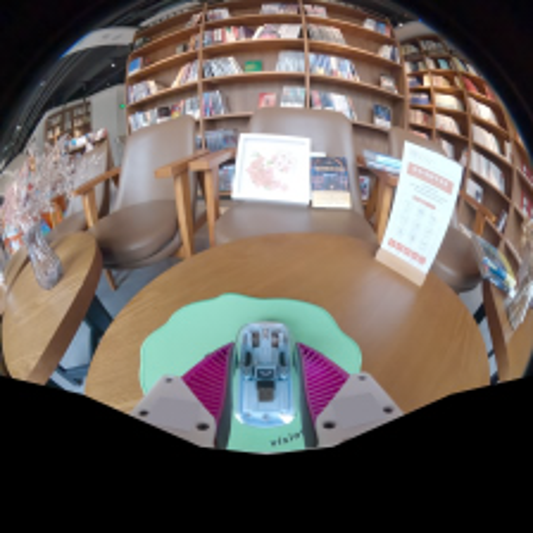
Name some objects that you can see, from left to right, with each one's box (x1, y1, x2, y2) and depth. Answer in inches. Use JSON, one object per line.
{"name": "brown leather chair", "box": [76, 117, 197, 269], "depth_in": 24.9}
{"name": "green placemat", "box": [140, 293, 362, 452], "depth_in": 9.3}
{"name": "brown leather chair", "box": [214, 107, 376, 245], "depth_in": 29.1}
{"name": "framed floral picture", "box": [231, 133, 312, 205], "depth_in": 30.2}
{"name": "book", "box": [259, 93, 276, 107], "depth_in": 56.4}
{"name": "book", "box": [309, 157, 352, 209], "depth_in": 29.3}
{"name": "book", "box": [359, 174, 371, 202], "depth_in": 69.4}
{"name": "book", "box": [374, 105, 393, 128], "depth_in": 49.2}
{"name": "white sign stand", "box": [376, 143, 462, 286], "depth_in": 8.6}

